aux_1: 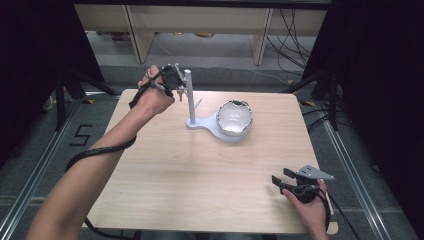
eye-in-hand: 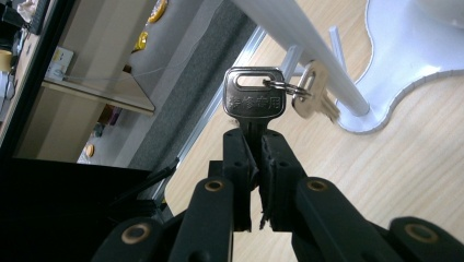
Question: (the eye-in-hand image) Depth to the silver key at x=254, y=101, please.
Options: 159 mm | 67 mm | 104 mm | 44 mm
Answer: 104 mm

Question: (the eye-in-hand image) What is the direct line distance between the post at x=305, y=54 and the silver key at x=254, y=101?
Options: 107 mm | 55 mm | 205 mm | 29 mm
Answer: 55 mm

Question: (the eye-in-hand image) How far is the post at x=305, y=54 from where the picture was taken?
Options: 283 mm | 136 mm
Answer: 136 mm

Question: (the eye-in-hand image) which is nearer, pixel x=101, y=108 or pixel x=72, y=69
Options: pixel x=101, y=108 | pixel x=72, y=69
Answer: pixel x=72, y=69

